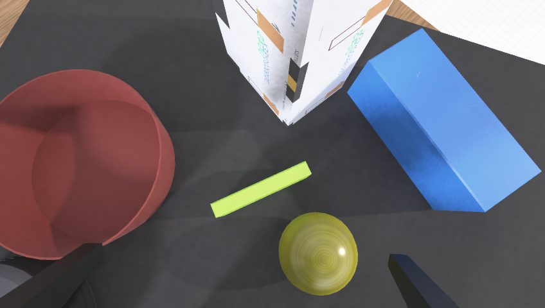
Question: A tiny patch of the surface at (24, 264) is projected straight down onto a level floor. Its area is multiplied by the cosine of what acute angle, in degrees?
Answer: 90°.

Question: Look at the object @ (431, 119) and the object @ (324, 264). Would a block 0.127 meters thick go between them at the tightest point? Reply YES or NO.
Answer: NO.

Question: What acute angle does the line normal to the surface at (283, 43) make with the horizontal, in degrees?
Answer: 0°.

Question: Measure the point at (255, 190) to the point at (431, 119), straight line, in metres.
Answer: 0.100 meters.

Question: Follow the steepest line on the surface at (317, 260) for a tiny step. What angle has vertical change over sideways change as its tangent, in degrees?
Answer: 9°.

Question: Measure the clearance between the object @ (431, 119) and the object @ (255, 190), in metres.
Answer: 0.057 meters.

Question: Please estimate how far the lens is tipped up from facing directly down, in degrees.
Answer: 11°.

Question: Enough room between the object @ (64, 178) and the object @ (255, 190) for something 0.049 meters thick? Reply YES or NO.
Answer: NO.

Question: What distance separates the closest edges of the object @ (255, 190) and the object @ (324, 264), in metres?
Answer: 0.019 meters.

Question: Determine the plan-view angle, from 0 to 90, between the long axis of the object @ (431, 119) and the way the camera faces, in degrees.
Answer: 33°.

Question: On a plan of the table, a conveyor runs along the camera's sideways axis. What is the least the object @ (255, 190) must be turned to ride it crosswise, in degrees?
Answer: 65°.

